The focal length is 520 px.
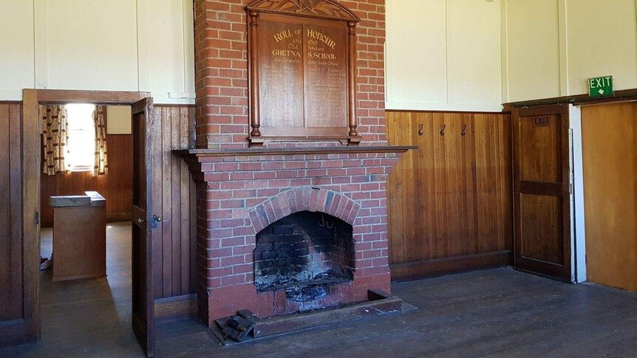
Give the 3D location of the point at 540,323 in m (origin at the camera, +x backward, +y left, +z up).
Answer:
(-3.98, -1.71, -1.12)

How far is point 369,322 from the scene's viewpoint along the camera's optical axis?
13.5ft

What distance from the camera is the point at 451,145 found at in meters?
5.60

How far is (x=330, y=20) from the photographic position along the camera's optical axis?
440 centimetres

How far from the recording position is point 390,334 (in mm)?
3797

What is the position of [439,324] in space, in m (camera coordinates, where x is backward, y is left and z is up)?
(-4.00, -0.94, -1.13)

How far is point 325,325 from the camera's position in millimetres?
4023

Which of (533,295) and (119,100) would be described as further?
(533,295)

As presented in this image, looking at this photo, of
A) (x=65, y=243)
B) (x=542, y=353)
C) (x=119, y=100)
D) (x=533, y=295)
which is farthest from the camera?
(x=65, y=243)

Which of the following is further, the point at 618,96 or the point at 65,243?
the point at 65,243

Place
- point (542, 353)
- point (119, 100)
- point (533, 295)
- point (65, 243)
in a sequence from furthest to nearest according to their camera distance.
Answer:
point (65, 243) > point (533, 295) > point (119, 100) > point (542, 353)

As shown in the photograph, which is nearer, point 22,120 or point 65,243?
point 22,120

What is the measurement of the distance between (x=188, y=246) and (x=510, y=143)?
12.3 ft

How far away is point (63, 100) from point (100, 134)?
739 centimetres

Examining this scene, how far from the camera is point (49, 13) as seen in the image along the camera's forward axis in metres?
3.89

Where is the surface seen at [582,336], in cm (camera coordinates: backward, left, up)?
(-371, -190, -113)

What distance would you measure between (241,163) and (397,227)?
203 cm

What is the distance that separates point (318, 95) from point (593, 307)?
116 inches

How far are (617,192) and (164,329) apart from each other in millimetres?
4296

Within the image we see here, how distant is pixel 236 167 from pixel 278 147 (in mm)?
376

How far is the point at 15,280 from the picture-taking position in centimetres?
382

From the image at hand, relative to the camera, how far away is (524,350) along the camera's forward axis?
3443mm

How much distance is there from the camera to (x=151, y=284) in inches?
138
